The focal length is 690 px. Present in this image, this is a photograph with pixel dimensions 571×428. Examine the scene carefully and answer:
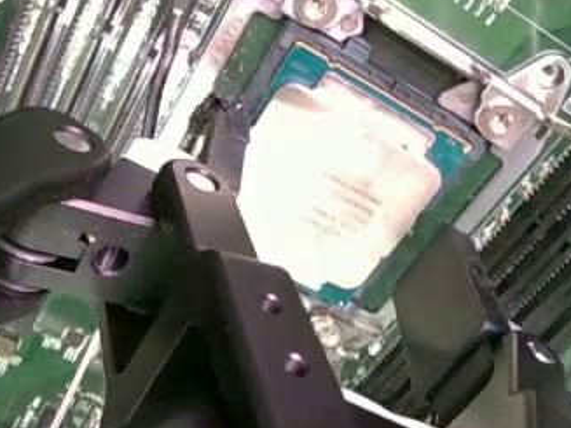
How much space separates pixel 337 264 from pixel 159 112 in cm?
5.5

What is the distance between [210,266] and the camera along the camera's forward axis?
0.292 feet

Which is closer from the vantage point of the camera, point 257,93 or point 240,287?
point 240,287

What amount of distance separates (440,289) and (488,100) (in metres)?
0.04

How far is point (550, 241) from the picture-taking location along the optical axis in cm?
16.9

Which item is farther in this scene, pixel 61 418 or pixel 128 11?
pixel 61 418

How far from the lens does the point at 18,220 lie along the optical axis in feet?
0.32

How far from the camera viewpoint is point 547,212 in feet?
0.54

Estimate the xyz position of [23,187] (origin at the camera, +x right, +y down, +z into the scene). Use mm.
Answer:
(-35, -3, 92)

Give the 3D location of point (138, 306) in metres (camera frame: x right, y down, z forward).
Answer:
(-0.023, 0.015, 0.110)

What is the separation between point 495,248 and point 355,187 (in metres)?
0.04

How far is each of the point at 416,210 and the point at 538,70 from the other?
1.56 inches

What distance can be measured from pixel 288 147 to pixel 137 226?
5.5 centimetres

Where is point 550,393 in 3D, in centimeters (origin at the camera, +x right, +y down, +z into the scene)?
(4.1, 2.8, 10.5)

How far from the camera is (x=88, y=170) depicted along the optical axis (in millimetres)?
105

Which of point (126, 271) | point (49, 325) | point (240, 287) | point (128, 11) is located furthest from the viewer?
point (49, 325)

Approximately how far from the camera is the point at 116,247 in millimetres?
108

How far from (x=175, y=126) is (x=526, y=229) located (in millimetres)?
86

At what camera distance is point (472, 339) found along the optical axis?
0.12 meters

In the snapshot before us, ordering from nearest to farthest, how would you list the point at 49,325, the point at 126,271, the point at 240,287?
the point at 240,287, the point at 126,271, the point at 49,325

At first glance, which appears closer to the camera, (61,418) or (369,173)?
(369,173)

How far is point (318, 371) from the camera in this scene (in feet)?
0.26

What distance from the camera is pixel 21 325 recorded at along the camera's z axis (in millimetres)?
193
